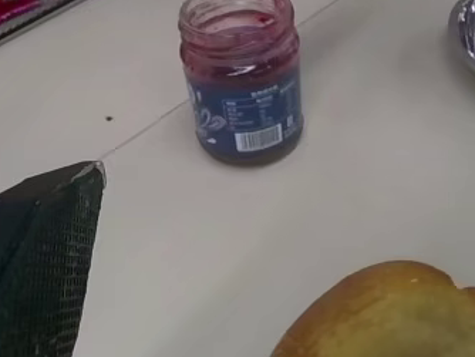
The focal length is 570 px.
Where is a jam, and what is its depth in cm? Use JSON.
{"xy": [238, 27], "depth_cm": 25.5}
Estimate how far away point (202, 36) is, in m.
0.250
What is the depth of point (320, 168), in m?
0.292
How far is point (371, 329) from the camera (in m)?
0.201
